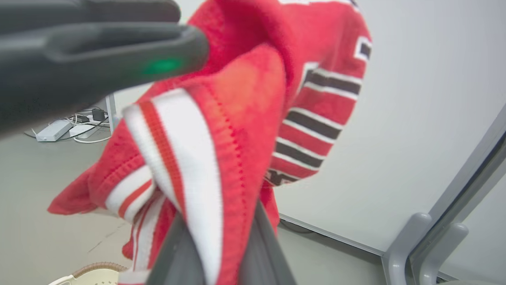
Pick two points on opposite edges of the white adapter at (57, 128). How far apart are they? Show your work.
Physical size ≈ 16.0 cm
Opposite edges: (40, 141), (68, 121)
Size in pixels = √((68 − 40)² + (141 − 121)²) = 34 px
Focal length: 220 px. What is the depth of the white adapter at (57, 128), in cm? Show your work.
Depth = focal length × physical size / size in pixels = 220 × 16.0 / 34 = 103.5 cm
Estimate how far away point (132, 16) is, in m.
0.070
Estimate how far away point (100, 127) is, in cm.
118.9
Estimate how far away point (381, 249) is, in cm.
58.3
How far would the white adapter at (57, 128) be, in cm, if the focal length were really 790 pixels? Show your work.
Depth = focal length × physical size / size in pixels = 790 × 16.0 / 34 = 371.8 cm
